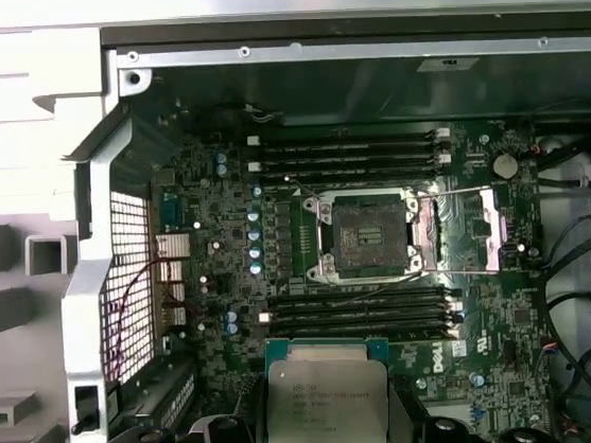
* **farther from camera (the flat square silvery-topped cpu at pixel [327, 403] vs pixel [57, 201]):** Pixel [57, 201]
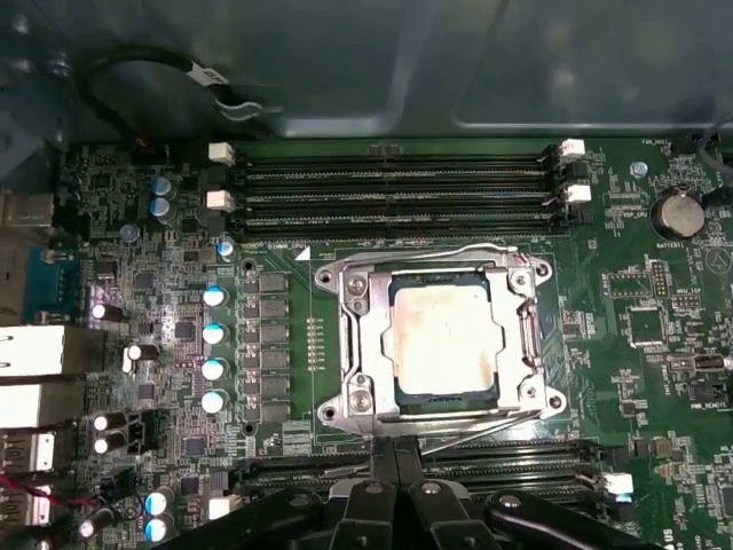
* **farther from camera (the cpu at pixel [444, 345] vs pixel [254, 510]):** The cpu at pixel [444, 345]
